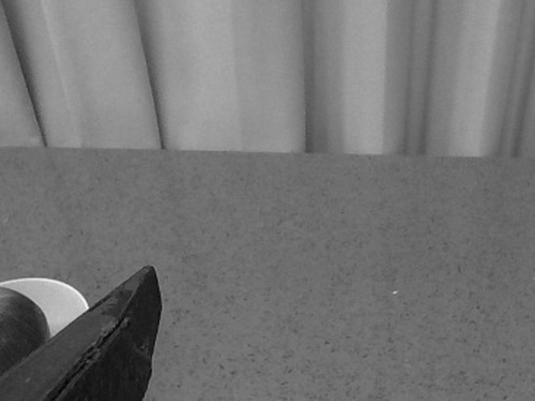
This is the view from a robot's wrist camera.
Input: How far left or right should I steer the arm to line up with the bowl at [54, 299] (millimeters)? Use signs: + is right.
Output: -223
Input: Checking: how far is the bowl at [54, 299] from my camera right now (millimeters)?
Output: 435
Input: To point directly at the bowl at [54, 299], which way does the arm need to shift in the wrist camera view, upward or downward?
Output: down
